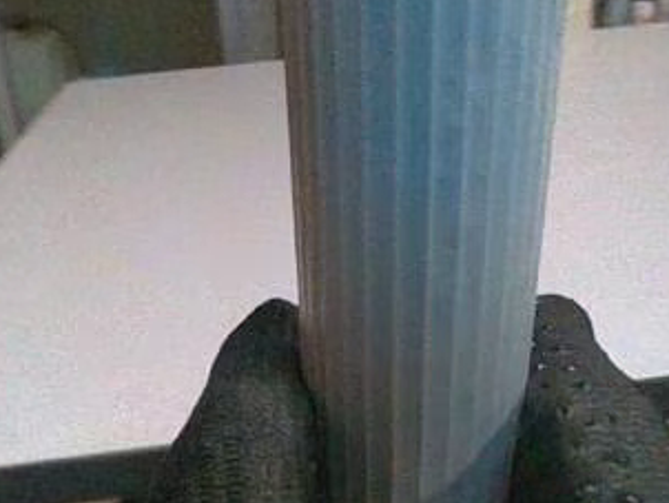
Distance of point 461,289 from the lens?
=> Close to 69 millimeters.
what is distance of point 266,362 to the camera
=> Depth: 81 millimeters.
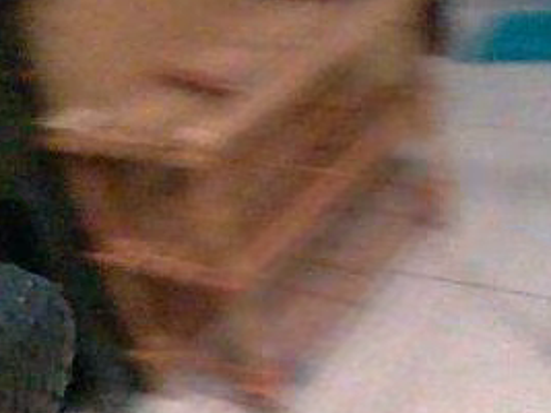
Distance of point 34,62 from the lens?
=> Close to 1059 millimeters.
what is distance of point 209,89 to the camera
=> Depth: 1017 millimeters.
